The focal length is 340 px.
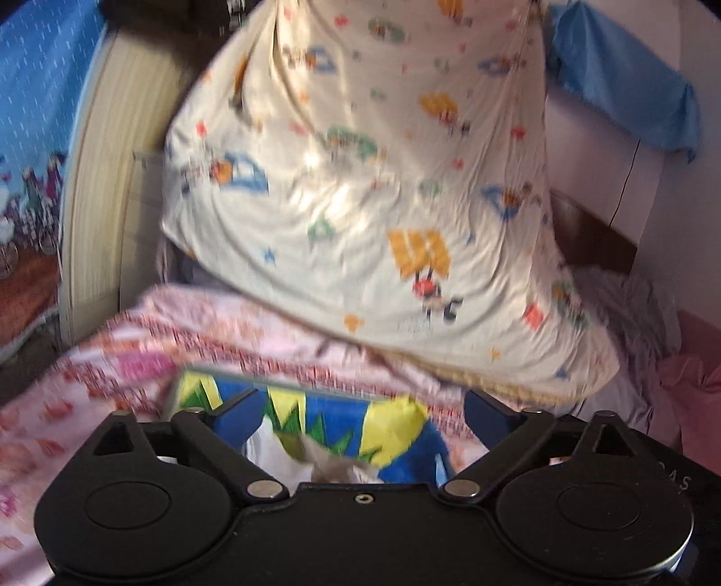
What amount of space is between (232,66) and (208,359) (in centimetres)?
67.2

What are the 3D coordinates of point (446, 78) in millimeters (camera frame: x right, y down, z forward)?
(248, -713, 832)

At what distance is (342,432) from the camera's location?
45.5 cm

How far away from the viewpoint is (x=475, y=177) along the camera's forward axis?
736 mm

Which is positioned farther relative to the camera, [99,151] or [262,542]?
[99,151]

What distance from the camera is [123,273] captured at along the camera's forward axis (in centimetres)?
96.6

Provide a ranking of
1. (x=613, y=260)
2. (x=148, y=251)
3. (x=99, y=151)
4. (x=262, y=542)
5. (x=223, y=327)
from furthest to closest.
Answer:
(x=613, y=260)
(x=148, y=251)
(x=99, y=151)
(x=223, y=327)
(x=262, y=542)

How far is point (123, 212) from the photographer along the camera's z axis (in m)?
0.877

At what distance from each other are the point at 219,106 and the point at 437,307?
2.081ft

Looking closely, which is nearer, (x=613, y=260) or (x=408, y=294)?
(x=408, y=294)

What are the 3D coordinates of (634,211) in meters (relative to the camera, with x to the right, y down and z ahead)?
(1.210, -0.450, 1.111)

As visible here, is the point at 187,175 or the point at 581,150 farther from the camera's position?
the point at 581,150

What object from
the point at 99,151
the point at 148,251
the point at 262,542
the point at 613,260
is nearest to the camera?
the point at 262,542

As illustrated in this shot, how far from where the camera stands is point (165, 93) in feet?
2.558

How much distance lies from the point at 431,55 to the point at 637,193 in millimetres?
1088

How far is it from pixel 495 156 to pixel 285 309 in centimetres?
65.0

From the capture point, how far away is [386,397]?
538 millimetres

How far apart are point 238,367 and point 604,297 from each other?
1.028 m

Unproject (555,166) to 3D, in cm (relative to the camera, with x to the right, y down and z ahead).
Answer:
(74.9, -57.3, 108.9)

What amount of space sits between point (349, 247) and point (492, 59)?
87.6 cm

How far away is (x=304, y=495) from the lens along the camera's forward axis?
0.196 ft

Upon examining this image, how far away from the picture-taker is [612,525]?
3.9 centimetres

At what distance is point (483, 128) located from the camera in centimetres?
79.4
